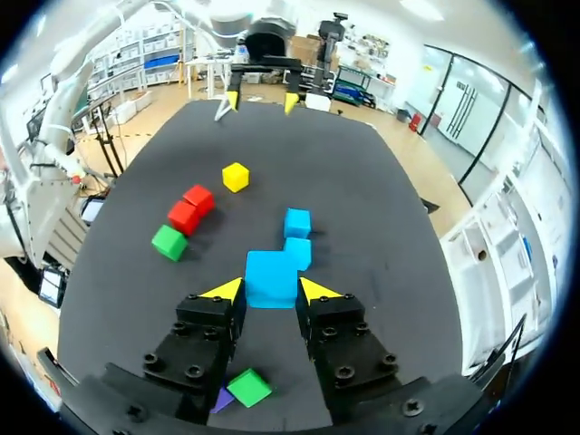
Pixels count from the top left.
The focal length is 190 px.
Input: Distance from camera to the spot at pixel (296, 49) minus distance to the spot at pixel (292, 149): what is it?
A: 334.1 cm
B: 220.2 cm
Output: B: 220.2 cm
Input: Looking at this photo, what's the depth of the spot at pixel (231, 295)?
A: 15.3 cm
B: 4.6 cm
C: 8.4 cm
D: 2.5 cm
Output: C: 8.4 cm
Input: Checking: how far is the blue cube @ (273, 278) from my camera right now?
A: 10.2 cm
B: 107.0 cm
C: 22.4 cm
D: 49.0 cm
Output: A: 10.2 cm
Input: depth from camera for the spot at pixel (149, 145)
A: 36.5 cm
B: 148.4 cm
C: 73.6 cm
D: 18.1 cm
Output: A: 36.5 cm
